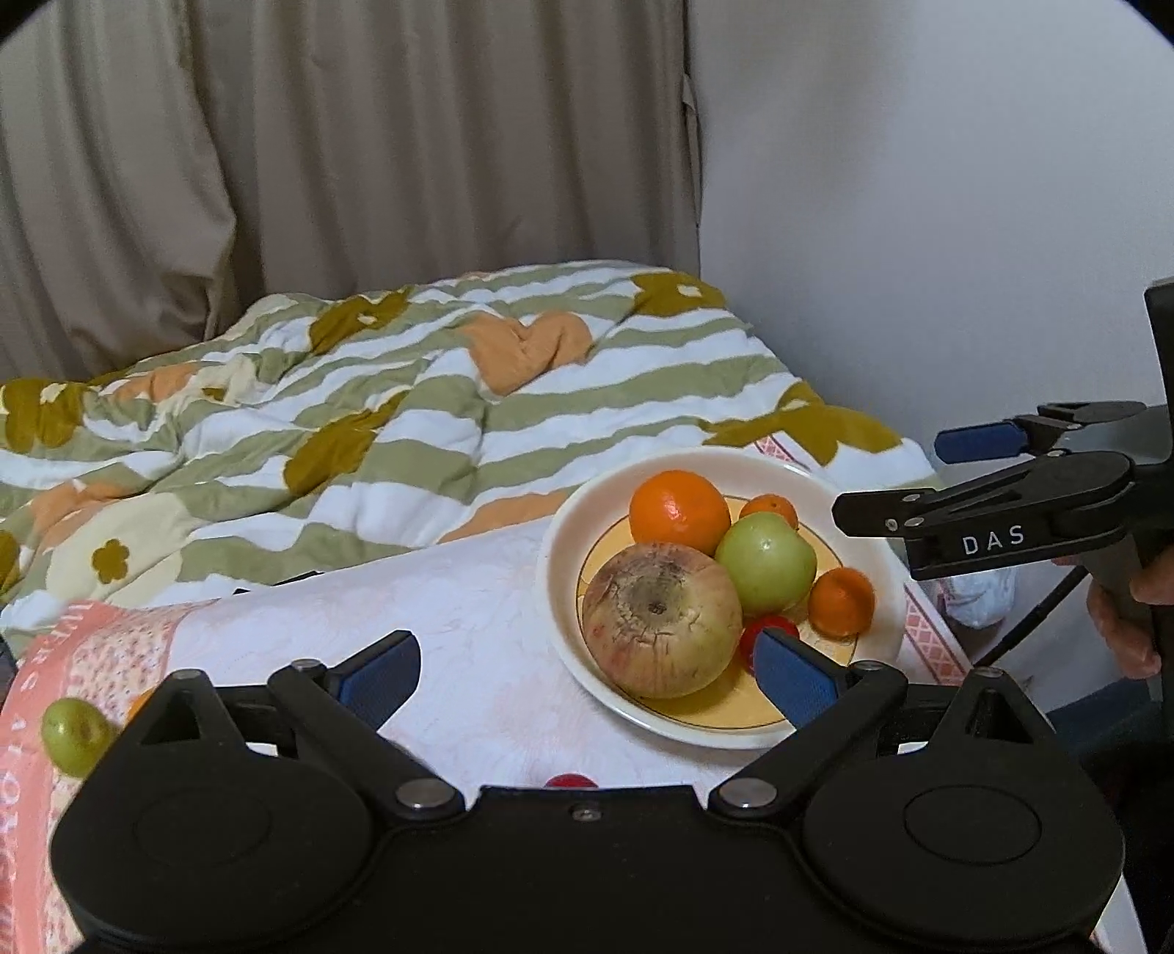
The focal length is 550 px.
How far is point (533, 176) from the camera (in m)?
1.151
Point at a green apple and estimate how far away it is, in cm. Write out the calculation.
Pixel: (768, 561)
Edges: (744, 517), (791, 605)
Span in the image = √((791 - 744)² + (605 - 517)²) = 100 px
Real span ≈ 5.2 cm
Depth = focal length × real span / span in the image = 550 × 5.2 / 100 = 28.6 cm
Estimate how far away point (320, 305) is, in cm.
106.2
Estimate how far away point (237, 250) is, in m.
0.994
